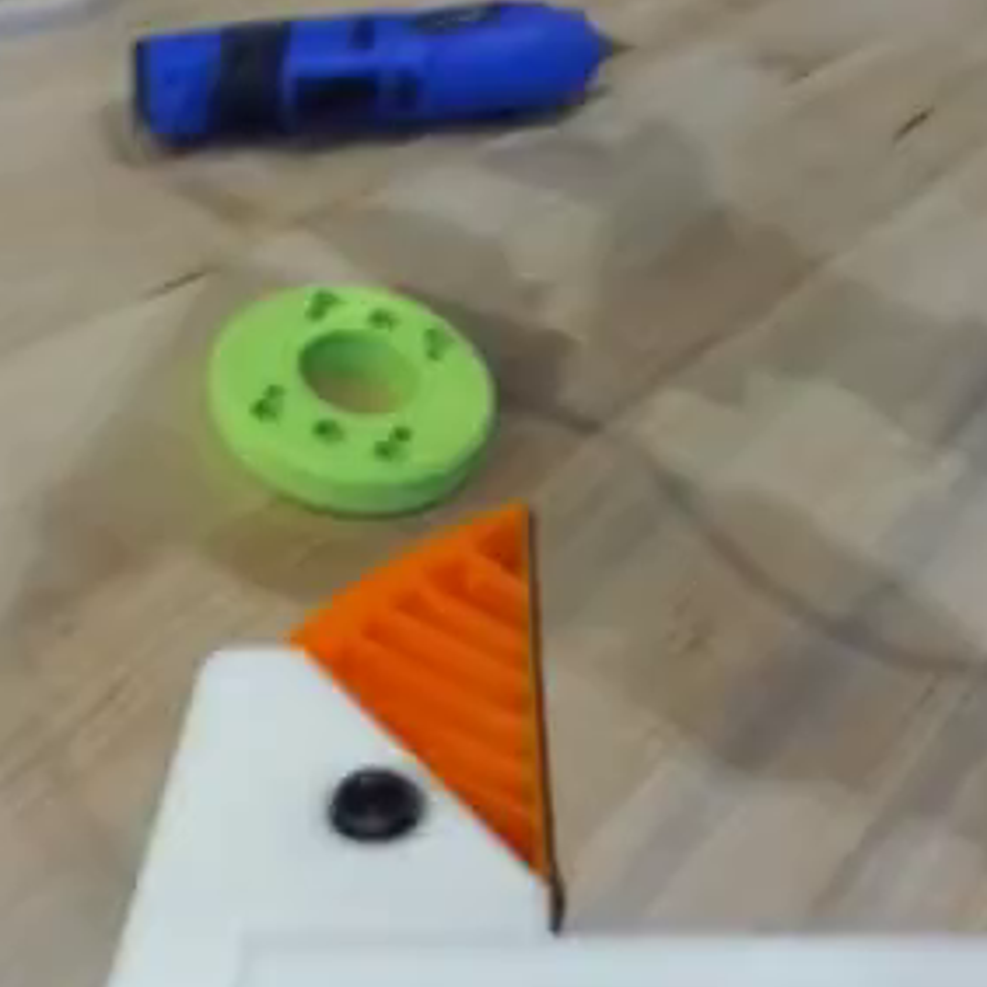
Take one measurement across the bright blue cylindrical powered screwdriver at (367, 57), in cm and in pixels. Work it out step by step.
Real span: about 4.5 cm
Opposite edges: (364, 15), (374, 134)
Apparent span = sqrt((374 - 364)^2 + (134 - 15)^2) = 119 px
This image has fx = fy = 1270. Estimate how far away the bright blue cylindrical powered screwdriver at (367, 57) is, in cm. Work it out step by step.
Depth = focal length * real span / apparent span = 1270 * 4.5 / 119 = 48.0 cm
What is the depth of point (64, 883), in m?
0.291
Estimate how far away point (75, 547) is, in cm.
35.2
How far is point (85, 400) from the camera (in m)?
0.387
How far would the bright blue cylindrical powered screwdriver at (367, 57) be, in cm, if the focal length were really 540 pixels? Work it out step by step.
Depth = focal length * real span / apparent span = 540 * 4.5 / 119 = 20.4 cm
